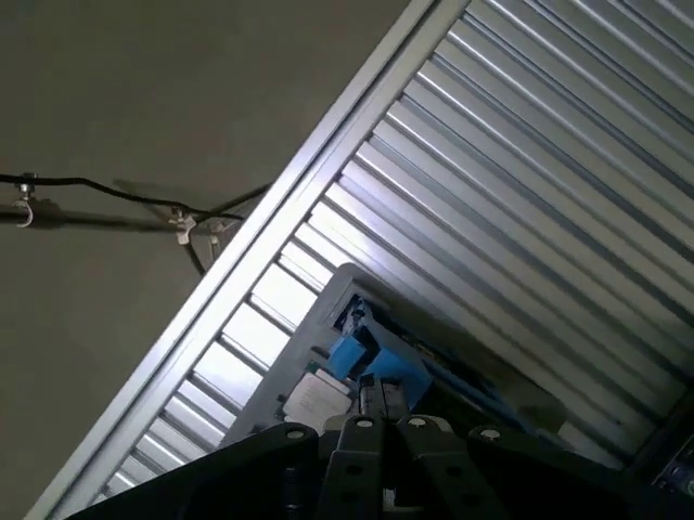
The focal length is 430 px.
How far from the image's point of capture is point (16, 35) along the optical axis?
1.133m

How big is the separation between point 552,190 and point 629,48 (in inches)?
5.13

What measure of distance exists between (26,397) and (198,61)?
103.6cm

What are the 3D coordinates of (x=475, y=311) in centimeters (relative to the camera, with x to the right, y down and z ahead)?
(10.4, 3.7, 34.5)

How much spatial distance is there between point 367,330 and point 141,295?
111.0cm

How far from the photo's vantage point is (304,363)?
0.331 m

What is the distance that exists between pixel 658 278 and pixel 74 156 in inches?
51.10

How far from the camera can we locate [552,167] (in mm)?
345

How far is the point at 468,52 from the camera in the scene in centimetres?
34.7

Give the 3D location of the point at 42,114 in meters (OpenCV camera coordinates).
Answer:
(-0.813, -0.407, 1.136)

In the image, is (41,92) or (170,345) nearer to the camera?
(170,345)

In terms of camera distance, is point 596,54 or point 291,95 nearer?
point 596,54

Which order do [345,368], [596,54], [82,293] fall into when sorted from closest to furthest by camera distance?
[345,368], [596,54], [82,293]

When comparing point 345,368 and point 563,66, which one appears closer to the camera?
point 345,368

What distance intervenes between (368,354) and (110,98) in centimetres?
123.3

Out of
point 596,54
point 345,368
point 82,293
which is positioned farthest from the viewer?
point 82,293

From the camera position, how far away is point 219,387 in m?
0.346

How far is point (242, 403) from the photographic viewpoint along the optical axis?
34.4cm

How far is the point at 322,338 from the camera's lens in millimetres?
336

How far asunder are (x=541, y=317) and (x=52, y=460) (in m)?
1.372

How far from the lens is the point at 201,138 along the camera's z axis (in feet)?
3.691

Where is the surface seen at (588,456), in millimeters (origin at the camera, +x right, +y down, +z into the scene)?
(196, 155, 344)

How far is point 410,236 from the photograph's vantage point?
1.137ft
